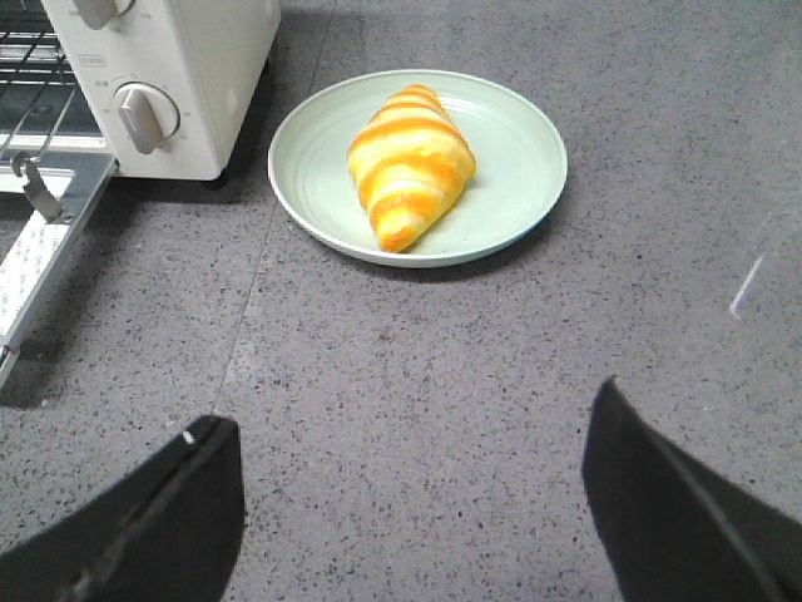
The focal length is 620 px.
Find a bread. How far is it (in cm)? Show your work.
Pixel: (410, 159)
Edges: (359, 197), (460, 134)
Size in pixels = √((460 − 359)² + (197 − 134)²) = 119 px
Actual size ≈ 7.5 cm
Depth = focal length × actual size / size in pixels = 620 × 7.5 / 119 = 39.1 cm
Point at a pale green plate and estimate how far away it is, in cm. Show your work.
Pixel: (516, 144)
Edges: (268, 168), (565, 168)
Size in pixels = 565 − 268 = 297 px
Actual size ≈ 19.1 cm
Depth = focal length × actual size / size in pixels = 620 × 19.1 / 297 = 39.9 cm
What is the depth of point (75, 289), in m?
0.373
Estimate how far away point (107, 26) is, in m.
0.315
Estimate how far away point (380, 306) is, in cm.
36.3
